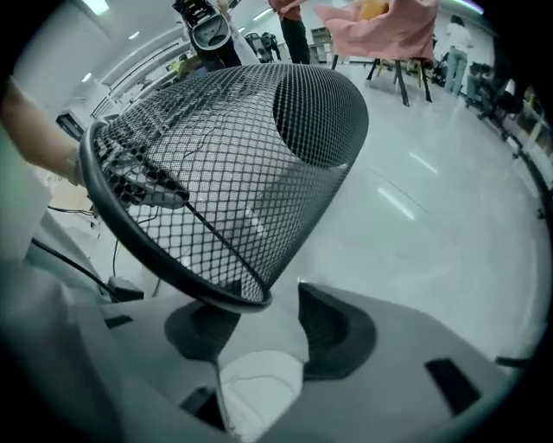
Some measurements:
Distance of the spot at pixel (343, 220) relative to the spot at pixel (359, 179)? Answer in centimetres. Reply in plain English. From the spot at pixel (359, 179) to the spot at pixel (343, 220) it is 10.1 cm.
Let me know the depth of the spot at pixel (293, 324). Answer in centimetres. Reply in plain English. The range from the camera to the spot at pixel (293, 324) is 15.5 cm.
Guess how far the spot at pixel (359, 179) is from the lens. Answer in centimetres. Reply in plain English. Measured from the camera, the spot at pixel (359, 179) is 22.8 cm away.
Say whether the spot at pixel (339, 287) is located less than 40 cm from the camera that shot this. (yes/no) yes
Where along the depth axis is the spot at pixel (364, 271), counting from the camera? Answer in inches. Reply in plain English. In this image, the depth of the spot at pixel (364, 271) is roughly 6.5 in.
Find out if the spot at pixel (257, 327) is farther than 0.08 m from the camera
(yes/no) yes
